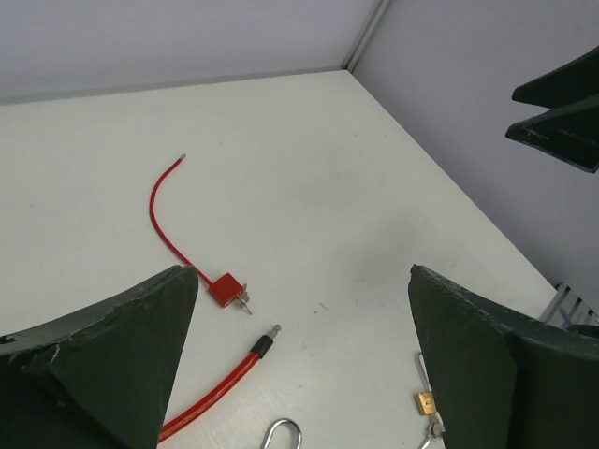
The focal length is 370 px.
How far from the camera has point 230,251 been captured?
510 mm

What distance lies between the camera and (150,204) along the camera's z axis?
19.79 inches

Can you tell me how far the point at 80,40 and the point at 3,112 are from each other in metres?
0.147

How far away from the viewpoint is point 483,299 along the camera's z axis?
10.4 centimetres

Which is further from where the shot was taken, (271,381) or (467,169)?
(467,169)

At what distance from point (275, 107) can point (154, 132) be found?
25.5cm

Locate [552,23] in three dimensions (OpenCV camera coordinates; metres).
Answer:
(0.447, -0.362, 0.642)

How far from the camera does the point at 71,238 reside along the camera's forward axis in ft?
1.434

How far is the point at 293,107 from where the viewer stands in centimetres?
75.8

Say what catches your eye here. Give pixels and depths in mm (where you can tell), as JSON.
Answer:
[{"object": "thick red cable", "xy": [211, 398]}, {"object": "key", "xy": [245, 301], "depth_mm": 465}, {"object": "small red lock", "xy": [226, 289], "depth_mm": 456}]

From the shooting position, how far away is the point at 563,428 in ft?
0.207

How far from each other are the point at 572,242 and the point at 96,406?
0.881 metres

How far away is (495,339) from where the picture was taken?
0.264 feet

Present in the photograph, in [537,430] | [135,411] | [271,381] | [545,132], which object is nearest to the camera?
[537,430]

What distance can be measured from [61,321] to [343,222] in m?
0.553

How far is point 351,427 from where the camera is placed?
17.11 inches

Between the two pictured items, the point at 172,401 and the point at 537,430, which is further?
the point at 172,401

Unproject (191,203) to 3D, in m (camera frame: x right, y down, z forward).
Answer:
(-0.157, -0.036, 0.530)
